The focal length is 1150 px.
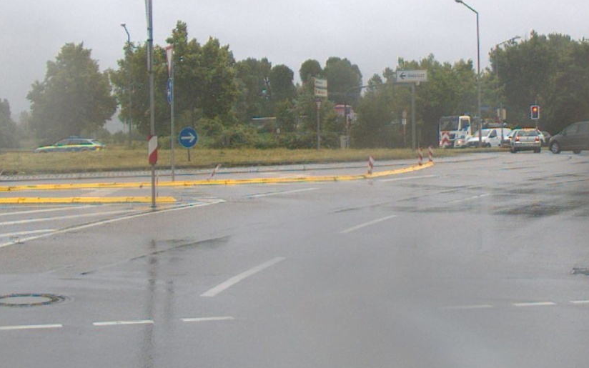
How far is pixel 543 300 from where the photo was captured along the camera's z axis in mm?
10144

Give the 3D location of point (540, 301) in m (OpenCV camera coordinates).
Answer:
(2.16, 0.99, 10.09)

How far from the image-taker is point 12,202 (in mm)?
21890

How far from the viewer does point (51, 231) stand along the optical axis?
16.6 meters

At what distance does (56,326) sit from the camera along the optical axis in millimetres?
8847

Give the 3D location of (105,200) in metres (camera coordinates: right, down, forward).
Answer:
(-3.56, 0.29, 22.03)

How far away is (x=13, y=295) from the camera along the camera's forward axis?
34.0 feet

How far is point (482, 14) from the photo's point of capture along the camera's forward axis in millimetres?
44693

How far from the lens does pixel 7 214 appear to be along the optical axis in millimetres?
19562

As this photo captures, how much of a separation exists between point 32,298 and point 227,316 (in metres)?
1.90

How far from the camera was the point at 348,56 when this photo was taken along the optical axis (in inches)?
1774

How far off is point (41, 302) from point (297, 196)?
1365cm

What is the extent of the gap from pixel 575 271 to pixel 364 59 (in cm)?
3354

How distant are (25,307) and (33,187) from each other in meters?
17.1

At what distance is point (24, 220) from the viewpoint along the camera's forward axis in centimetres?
1813

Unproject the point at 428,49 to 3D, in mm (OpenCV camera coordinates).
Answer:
(5273, -5032, 44956)
